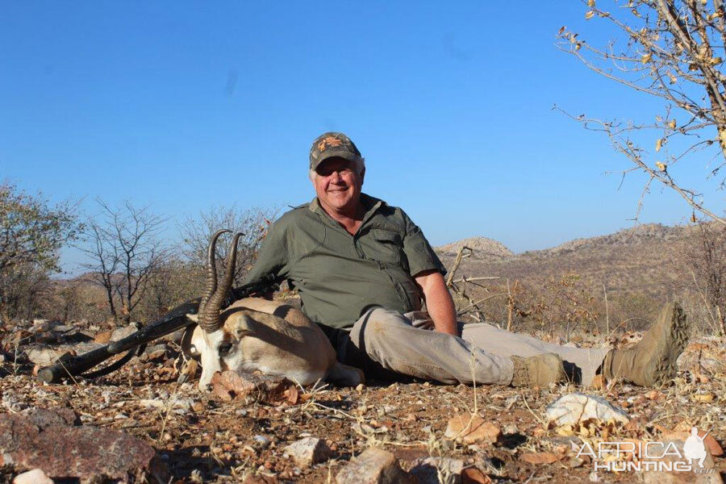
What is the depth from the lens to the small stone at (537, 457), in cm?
260.9
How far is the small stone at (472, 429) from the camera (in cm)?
277.0
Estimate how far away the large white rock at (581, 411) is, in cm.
295.7
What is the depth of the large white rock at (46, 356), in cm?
518.4
